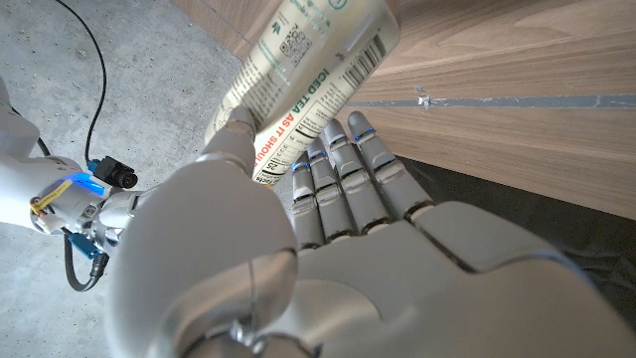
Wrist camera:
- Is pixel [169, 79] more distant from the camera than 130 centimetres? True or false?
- False.
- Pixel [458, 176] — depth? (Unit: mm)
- I'd say 542 millimetres.
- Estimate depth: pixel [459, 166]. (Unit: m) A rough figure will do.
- Pixel [459, 166] sits about 0.52 metres away.
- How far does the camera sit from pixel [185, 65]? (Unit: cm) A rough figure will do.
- It's roughly 72 centimetres from the lens.
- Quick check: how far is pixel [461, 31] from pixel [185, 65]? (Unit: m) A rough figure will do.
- About 0.78 metres apart.
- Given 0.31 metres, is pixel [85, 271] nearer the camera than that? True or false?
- False.
